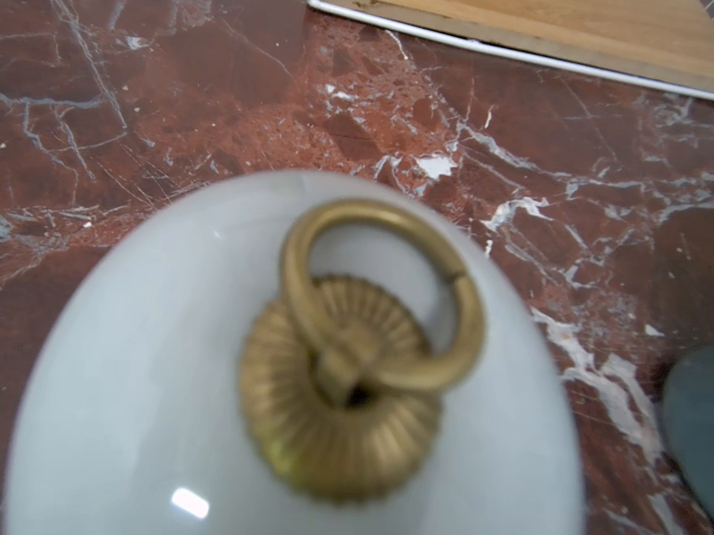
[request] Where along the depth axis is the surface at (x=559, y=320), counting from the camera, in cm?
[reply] 15.9 centimeters
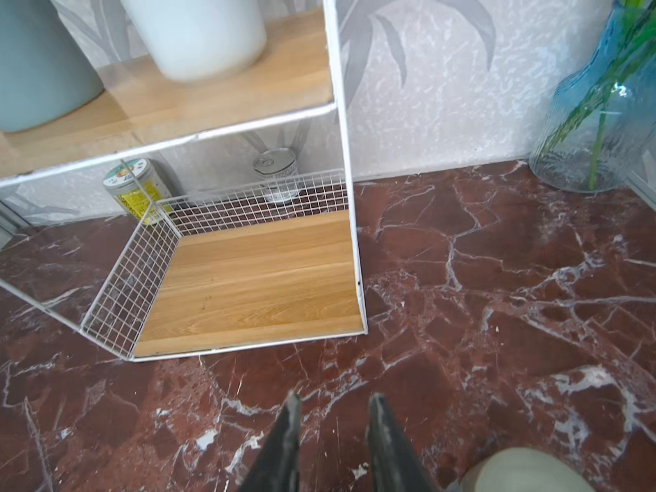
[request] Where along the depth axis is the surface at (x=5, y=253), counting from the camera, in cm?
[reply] 55.9 centimeters
